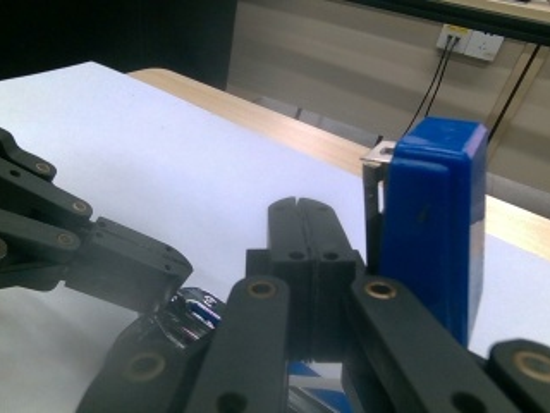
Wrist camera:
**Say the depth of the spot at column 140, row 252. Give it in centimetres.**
About 14 cm.

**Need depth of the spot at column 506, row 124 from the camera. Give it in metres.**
About 1.20 m.

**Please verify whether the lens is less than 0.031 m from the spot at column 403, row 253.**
No.

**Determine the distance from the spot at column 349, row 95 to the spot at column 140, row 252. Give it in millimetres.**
About 1347 mm.

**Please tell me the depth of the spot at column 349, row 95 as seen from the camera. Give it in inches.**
About 54 in.

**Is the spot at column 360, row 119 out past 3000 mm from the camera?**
No.

